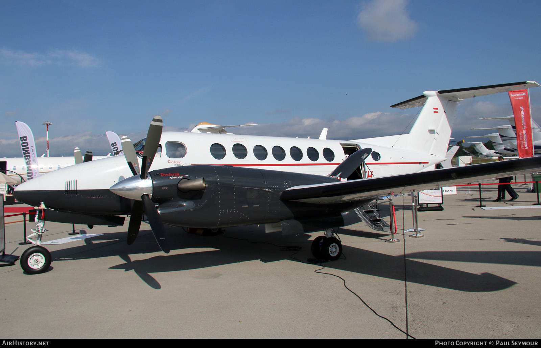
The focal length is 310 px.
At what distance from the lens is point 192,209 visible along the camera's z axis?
5316mm

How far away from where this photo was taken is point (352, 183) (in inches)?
208

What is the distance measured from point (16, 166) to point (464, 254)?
30112 millimetres

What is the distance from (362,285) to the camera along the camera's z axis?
16.3 ft

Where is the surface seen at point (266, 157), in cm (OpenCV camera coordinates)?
(-12, -47, 873)

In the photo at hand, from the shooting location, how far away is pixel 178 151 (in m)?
7.48

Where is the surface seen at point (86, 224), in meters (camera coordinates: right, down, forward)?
(-3.78, 1.03, 6.34)

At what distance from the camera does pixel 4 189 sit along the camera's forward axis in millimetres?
20469

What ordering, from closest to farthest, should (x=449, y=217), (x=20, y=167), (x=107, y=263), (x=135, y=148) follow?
(x=107, y=263) → (x=135, y=148) → (x=449, y=217) → (x=20, y=167)

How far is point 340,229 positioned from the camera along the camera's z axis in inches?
407

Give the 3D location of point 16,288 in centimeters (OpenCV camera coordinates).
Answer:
(-412, 185, 500)

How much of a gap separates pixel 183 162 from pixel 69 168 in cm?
231

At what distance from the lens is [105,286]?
5.07 meters

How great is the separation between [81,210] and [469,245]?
336 inches

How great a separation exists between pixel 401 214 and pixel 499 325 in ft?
32.5

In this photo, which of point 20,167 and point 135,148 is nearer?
point 135,148

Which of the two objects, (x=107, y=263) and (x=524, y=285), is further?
(x=107, y=263)

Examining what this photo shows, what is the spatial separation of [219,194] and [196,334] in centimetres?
248

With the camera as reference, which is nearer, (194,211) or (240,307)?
(240,307)

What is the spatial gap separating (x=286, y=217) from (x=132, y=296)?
2947mm

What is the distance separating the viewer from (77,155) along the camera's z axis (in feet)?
28.1

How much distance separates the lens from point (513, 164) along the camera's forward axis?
4.20 metres

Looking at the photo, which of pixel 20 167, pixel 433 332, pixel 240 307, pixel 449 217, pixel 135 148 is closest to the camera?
pixel 433 332
